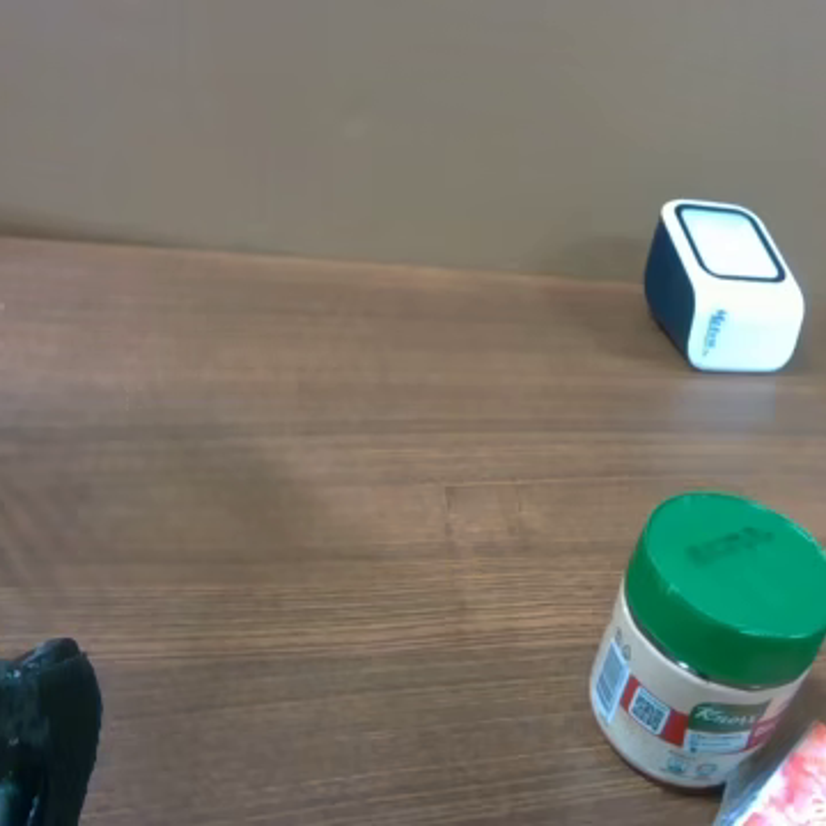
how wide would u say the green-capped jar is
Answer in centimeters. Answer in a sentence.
A grasp on the green-capped jar requires a jaw opening of about 6.2 cm.
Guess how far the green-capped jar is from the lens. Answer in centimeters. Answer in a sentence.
The green-capped jar appears at a camera distance of 23.1 cm.
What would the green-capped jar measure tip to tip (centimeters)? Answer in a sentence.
The estimated length of the green-capped jar is 10.0 cm.
